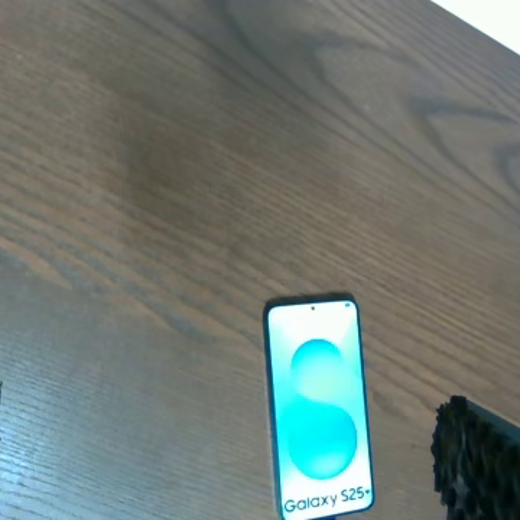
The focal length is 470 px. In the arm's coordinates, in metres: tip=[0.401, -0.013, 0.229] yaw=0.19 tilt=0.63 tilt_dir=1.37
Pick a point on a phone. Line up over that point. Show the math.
Phone: at (315, 358)
Spot straight below the gripper: (119, 350)
Offset right in the image ≈ 0.143 m
Offset up in the image ≈ -0.008 m
Image right, in the arm's axes = (cos(yaw), sin(yaw)) = (cos(0.19), sin(0.19)) = (0.982, 0.189)
Image up, in the arm's axes = (-sin(yaw), cos(yaw)) = (-0.189, 0.982)
Move = offset right · image right + offset up · image up = 0.143 · (0.982, 0.189) + (-0.008) · (-0.189, 0.982) = (0.142, 0.019) m
Target = tip + move = (0.401, -0.013) + (0.142, 0.019) = (0.543, 0.006) m
Length of the move = √(0.142² + 0.019²) = 0.143 m
Lined up before moving (within 0.02 m)? 0.143 ≥ 0.02, so no
